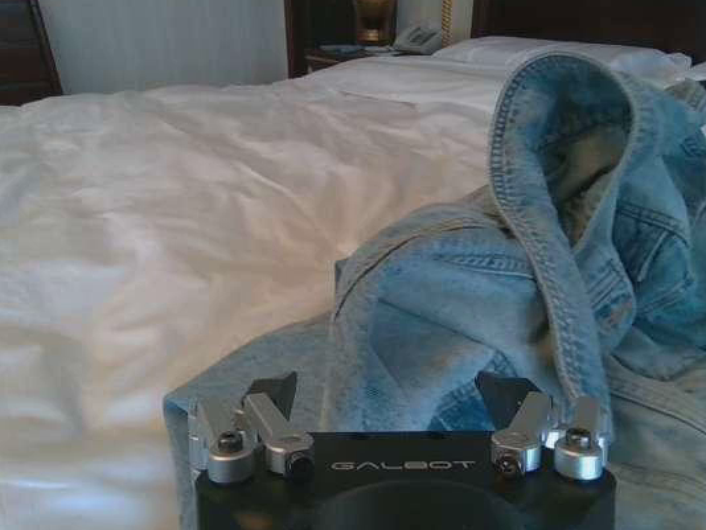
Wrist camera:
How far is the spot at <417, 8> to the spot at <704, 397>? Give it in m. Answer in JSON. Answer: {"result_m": 2.687}
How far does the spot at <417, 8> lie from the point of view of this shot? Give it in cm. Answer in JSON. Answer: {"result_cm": 264.1}
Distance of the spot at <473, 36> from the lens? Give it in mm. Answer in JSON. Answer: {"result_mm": 2334}
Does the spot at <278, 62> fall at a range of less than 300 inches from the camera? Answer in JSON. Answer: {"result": true}
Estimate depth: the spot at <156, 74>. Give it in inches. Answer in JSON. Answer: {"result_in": 129.9}
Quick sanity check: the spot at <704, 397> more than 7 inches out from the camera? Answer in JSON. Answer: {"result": true}
